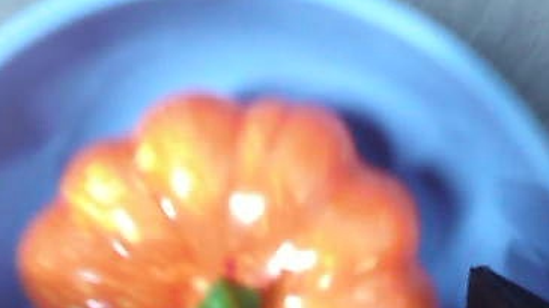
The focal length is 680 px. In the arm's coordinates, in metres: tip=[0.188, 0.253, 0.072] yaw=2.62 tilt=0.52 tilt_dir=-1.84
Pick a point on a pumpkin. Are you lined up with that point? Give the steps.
Pumpkin: pixel (234, 289)
Where the gripper would land: (222, 291)
Gap right in the picture ~ 0.003 m
Gap up in the picture ~ 0.001 m
Picture right, in the arm's axes = (cos(yaw), sin(yaw)) = (cos(2.62), sin(2.62)) = (-0.867, 0.498)
Picture up, in the arm's axes = (-sin(yaw), cos(yaw)) = (-0.498, -0.867)
Move = gap right * picture right + gap up * picture up = 0.003 * (-0.867, 0.498) + 0.001 * (-0.498, -0.867) = (-0.003, 0.001) m
Goal = tip + move = (0.188, 0.253) + (-0.003, 0.001) = (0.185, 0.254) m
Distance to move = sqrt((-0.003)**2 + 0.001**2) = 0.003 m
Lined up (within 0.02 m)? 0.003 < 0.02, so yes
